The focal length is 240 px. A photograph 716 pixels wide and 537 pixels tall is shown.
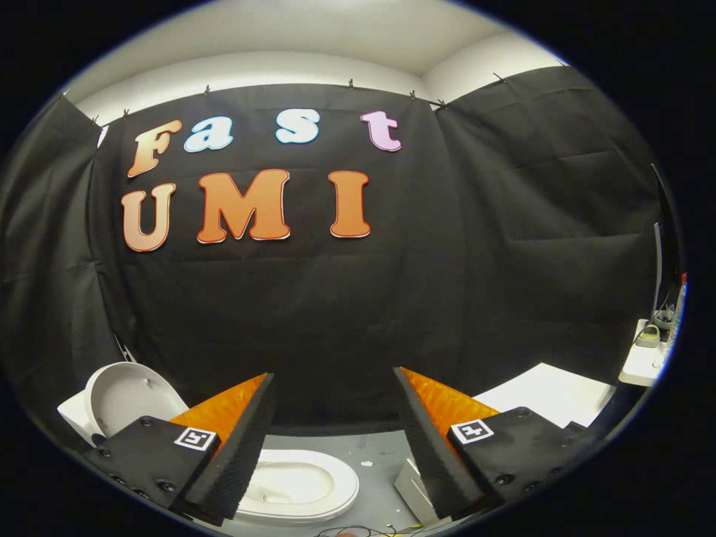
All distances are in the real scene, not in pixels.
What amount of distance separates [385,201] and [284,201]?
43.4 centimetres

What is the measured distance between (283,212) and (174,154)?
657 millimetres

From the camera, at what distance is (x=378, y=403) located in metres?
1.10

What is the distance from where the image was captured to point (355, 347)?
103.4 centimetres

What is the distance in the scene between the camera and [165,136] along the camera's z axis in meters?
0.69

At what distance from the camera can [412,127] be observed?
1.04 meters

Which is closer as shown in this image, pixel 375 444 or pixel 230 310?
pixel 230 310

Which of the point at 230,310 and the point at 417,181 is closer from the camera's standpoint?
the point at 230,310

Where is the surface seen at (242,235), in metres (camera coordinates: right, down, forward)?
(-0.452, -0.154, 0.867)

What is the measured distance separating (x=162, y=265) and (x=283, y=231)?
0.58m

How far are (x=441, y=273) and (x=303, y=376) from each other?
0.85m

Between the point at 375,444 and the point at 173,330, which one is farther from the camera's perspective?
the point at 375,444

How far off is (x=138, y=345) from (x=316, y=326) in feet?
3.42

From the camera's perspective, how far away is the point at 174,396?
1.486 feet

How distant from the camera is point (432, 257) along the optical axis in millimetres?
1077

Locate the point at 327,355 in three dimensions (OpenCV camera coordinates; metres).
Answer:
(-0.128, 0.448, 1.009)

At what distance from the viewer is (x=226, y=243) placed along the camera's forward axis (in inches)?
33.62

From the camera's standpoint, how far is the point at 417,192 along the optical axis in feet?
3.46

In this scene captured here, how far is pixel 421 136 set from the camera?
1.06m

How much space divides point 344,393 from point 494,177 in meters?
1.46

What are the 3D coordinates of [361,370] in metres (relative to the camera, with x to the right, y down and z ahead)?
(0.027, 0.556, 1.054)
